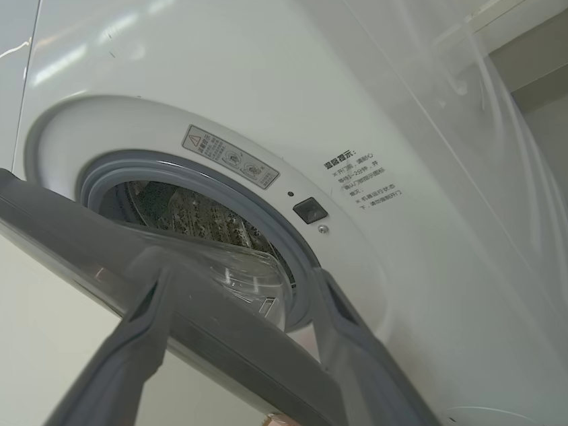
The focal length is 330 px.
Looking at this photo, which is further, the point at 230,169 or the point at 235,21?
the point at 230,169

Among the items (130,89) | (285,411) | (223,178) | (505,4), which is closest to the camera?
(285,411)

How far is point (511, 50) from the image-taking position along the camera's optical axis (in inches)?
34.01

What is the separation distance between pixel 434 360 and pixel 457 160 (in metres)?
0.217

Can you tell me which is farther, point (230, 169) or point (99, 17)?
point (230, 169)

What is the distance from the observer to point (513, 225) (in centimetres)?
29.3

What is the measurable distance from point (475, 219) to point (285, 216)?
13.4 cm

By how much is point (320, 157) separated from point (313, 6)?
82 mm

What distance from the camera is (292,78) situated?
183 mm

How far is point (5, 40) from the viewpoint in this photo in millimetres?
219

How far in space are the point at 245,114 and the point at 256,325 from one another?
0.126m

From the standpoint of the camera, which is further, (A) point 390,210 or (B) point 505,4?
(B) point 505,4

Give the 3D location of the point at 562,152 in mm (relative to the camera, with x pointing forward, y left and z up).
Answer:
(679, -508, 111)

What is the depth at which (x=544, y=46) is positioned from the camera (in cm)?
80.3

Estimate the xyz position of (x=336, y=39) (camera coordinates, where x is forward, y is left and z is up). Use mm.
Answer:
(174, -26, 87)

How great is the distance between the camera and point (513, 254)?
0.271m

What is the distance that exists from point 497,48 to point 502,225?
813mm

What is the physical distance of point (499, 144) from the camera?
35.8cm

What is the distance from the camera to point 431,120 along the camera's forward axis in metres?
0.233

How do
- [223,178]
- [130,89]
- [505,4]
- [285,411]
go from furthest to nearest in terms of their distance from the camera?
[505,4]
[223,178]
[130,89]
[285,411]

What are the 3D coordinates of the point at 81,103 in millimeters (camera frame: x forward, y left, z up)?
(256, 170, 93)

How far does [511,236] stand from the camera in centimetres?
28.0

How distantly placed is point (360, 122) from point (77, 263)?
163mm
